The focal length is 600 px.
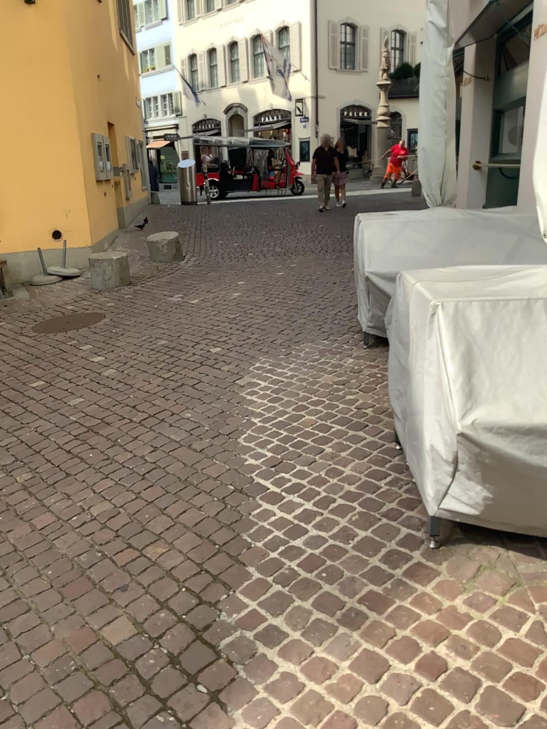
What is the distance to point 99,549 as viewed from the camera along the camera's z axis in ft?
8.22

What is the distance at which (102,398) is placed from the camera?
418 cm

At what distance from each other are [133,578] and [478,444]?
1372mm

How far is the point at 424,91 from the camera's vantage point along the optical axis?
4.68 meters

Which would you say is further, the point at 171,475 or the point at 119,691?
the point at 171,475

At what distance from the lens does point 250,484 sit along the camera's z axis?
286 centimetres

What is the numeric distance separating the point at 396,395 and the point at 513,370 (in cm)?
84

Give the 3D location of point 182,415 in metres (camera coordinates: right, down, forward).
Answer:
(-0.56, 0.37, 3.73)

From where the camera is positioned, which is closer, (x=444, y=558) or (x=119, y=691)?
(x=119, y=691)

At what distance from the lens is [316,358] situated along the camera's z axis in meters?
4.41

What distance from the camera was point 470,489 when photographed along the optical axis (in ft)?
6.85

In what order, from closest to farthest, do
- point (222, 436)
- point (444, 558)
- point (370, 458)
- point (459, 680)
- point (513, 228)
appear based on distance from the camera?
1. point (459, 680)
2. point (444, 558)
3. point (370, 458)
4. point (222, 436)
5. point (513, 228)

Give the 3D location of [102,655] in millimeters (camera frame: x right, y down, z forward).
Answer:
(-549, 966, 1948)

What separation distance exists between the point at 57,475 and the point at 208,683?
1.72 metres

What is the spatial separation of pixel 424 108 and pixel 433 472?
3.51m

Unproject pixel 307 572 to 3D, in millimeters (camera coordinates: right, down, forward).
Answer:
(130, 794, 2213)

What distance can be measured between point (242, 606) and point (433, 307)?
1238 millimetres

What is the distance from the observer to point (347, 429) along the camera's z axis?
10.8ft

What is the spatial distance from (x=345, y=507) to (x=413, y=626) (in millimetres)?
726

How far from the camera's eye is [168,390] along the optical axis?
13.7ft

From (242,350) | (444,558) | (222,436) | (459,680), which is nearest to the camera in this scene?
(459,680)

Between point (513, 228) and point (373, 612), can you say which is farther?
point (513, 228)

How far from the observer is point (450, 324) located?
205 cm
